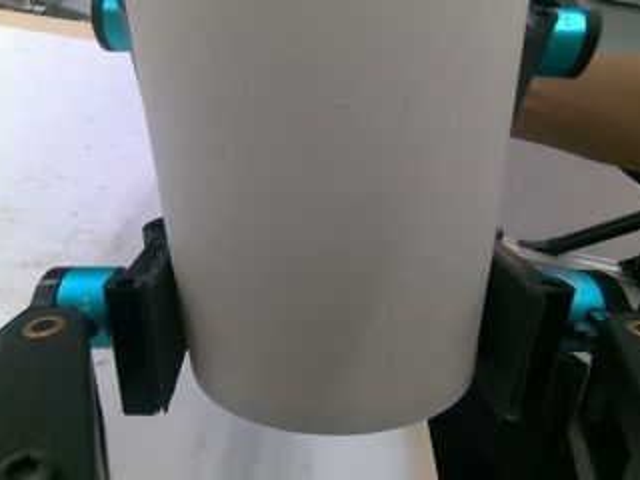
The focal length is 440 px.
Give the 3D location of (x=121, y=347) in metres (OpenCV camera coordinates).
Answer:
(-0.033, 0.018, 0.069)

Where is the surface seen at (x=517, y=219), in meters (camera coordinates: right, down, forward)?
(0.645, -0.069, 1.498)

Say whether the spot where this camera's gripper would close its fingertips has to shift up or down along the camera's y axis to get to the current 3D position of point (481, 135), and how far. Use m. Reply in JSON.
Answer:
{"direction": "up", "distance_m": 0.022}

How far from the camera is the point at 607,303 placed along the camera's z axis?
0.077 m

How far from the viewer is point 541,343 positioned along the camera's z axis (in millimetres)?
71

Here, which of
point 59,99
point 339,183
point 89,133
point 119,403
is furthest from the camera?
point 59,99

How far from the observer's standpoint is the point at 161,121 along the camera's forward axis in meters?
0.063

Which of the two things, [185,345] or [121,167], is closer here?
[185,345]

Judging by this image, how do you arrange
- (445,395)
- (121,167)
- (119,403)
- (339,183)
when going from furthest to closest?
(121,167)
(119,403)
(445,395)
(339,183)

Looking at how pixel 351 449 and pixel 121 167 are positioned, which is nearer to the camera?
pixel 351 449

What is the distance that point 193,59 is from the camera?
5.5 cm

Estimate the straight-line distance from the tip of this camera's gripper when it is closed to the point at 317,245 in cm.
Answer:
5.3

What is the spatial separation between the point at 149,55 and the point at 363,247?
0.135 feet

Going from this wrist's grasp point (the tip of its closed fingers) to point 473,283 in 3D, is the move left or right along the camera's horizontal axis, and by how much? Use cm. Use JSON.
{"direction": "right", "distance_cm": 2.7}

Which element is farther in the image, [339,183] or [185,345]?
[185,345]

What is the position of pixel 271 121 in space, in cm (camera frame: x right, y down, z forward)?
(-0.6, -1.5, 5.5)

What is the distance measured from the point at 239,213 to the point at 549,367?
0.055 meters

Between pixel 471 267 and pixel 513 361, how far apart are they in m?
0.017

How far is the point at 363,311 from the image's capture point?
0.066 m

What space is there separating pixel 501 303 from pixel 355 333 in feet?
0.096

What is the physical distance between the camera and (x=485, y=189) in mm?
68

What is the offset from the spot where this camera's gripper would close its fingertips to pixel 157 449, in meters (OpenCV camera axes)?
(-0.065, 0.078, 0.057)

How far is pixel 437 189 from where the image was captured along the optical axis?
0.062 m

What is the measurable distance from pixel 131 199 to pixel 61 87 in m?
0.191

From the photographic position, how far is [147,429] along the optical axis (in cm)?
17.6

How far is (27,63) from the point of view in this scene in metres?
0.406

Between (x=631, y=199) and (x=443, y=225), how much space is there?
80.93 inches
